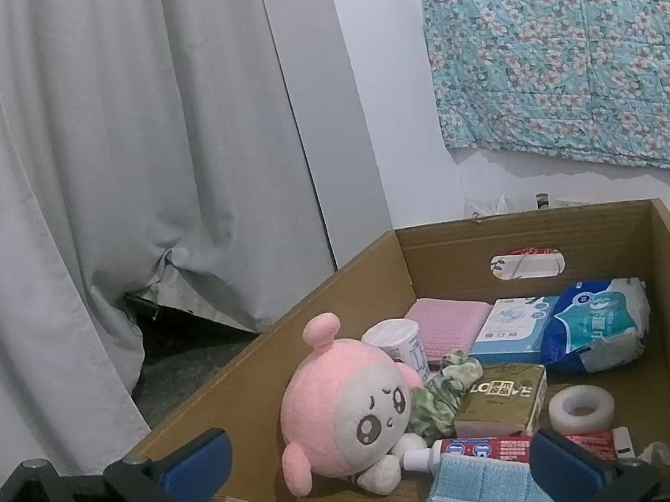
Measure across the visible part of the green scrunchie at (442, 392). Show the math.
Physical span ≈ 8.4 cm
Edges: (422, 439), (462, 351)
Apparent span = sqrt((462 - 422)^2 + (439 - 351)^2) = 97 px
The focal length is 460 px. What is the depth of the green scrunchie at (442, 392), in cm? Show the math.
Distance = focal length * physical span / apparent span = 460 * 8.4 / 97 = 39.8 cm
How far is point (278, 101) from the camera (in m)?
1.333
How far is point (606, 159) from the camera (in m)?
1.436
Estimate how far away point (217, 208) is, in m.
1.310
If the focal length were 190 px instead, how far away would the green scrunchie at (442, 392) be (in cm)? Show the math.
Distance = focal length * physical span / apparent span = 190 * 8.4 / 97 = 16.5 cm
